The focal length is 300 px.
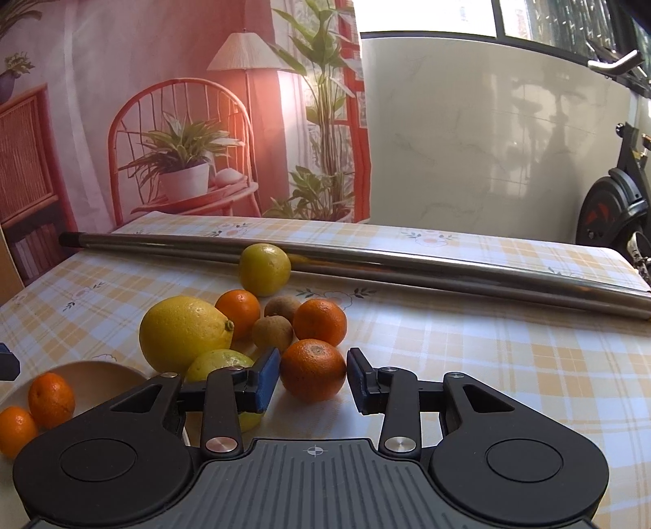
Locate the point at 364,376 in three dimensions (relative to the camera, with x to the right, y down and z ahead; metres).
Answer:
(0.019, 0.032, 0.103)

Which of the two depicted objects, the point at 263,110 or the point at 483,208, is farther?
the point at 483,208

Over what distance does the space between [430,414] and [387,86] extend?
1285 millimetres

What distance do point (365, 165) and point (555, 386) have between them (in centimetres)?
109.5

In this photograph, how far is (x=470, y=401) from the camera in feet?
0.251

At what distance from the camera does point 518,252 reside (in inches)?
11.78

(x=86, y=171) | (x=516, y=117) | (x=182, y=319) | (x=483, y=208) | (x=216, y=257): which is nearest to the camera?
(x=182, y=319)

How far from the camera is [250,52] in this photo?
0.665 metres

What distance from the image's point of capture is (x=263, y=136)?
814 mm

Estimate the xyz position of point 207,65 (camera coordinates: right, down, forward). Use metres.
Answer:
(-0.275, -0.582, 0.617)

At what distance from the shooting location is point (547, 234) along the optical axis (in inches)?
41.99

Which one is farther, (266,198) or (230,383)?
(266,198)

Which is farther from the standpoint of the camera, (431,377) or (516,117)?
(516,117)

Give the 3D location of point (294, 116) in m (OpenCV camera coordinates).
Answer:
(-0.053, -0.525, 0.846)

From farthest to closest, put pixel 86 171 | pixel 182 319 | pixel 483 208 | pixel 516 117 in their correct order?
1. pixel 483 208
2. pixel 516 117
3. pixel 86 171
4. pixel 182 319

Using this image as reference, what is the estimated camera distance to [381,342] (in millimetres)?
207

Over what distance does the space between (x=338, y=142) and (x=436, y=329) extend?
941mm

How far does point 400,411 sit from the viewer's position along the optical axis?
0.234 ft

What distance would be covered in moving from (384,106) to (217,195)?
0.804 meters

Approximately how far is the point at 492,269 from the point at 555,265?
0.142 m

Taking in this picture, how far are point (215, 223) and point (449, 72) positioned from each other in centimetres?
112.9

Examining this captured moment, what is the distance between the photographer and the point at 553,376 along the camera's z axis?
0.490ft

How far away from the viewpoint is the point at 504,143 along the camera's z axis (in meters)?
0.974
